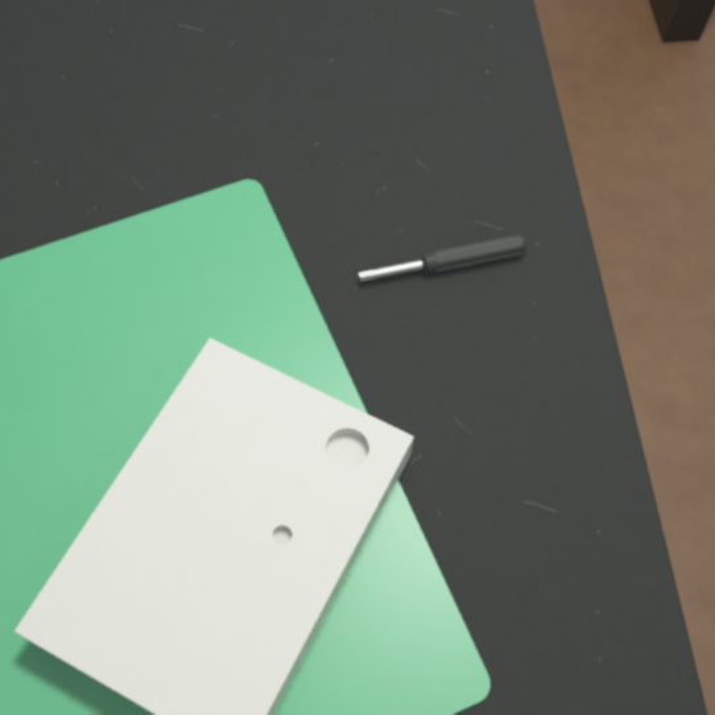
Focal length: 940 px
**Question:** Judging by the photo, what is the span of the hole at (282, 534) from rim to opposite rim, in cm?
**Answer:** 1

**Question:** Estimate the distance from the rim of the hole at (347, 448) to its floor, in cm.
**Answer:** 1

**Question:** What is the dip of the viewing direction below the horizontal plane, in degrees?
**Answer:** 63

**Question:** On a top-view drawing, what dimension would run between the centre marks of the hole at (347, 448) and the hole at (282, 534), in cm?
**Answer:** 7

